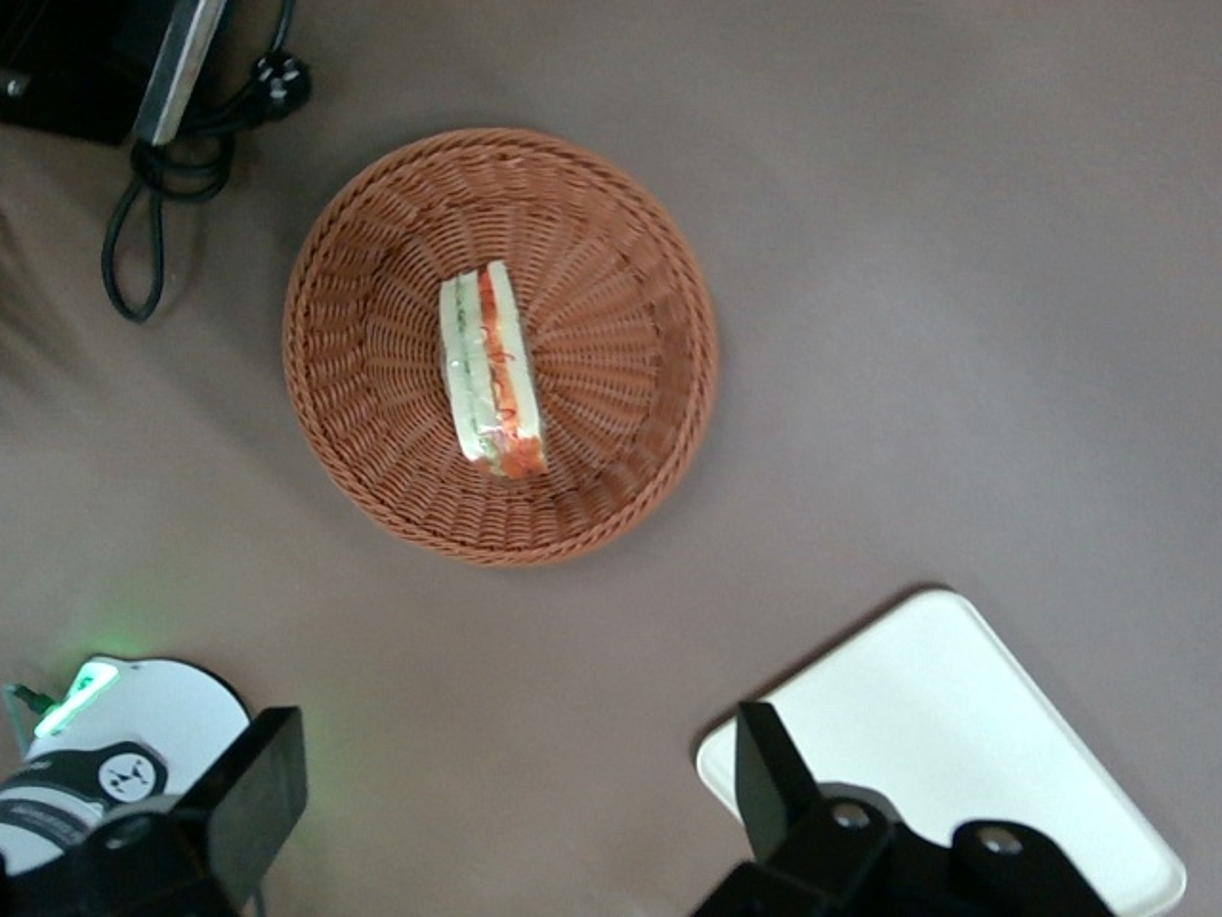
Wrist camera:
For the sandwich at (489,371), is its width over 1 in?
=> yep
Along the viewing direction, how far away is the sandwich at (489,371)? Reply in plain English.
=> The depth at the sandwich at (489,371) is 17.9 in.
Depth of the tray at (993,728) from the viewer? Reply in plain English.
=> The tray at (993,728) appears at a camera distance of 23.9 in.
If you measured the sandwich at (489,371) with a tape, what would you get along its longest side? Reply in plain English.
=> Tip to tip, the sandwich at (489,371) measures about 5.6 in.
